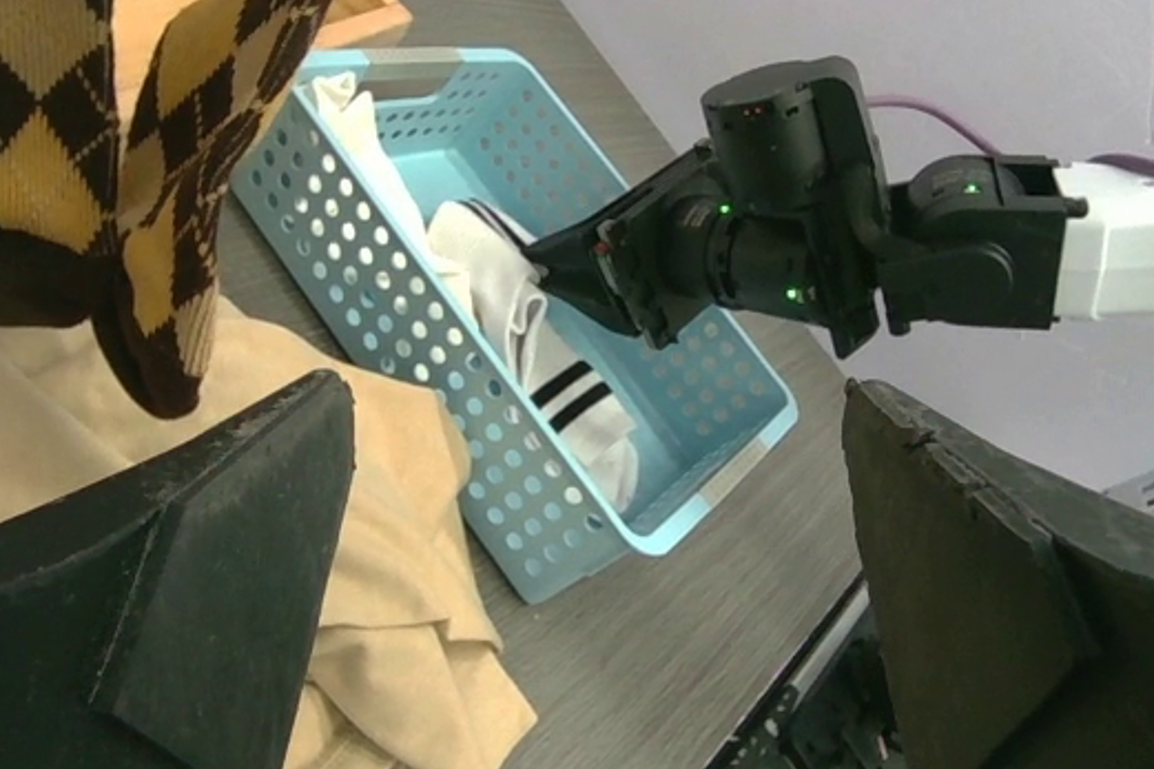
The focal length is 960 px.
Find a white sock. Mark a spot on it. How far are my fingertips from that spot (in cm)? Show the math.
Where the fingertips would meet: pixel (594, 393), depth ~ 14.9 cm
White sock: pixel (477, 238), depth ~ 54.7 cm
Forward = object depth - fingertip depth = 54.7 - 14.9 = 39.8 cm
Right of the fingertips ~ -7.3 cm
Down from the fingertips ~ -4.1 cm
Total distance = sqrt(forward**2 + right**2 + down**2) = sqrt(39.8**2 + (-7.3)**2 + (-4.1)**2) = 40.7 cm
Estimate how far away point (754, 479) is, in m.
0.654
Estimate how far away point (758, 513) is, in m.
0.633
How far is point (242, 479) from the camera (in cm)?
10.4
